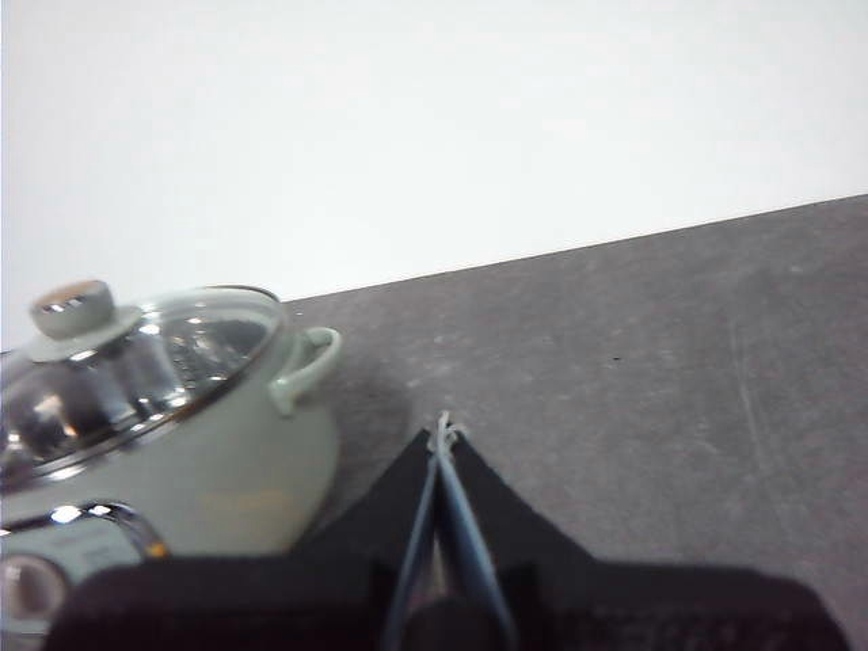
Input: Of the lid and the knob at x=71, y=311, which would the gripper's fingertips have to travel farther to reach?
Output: The lid.
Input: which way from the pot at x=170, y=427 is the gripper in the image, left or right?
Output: Right.
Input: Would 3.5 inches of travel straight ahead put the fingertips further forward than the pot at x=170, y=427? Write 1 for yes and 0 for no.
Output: 0
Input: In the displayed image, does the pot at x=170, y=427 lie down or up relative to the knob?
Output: Down.
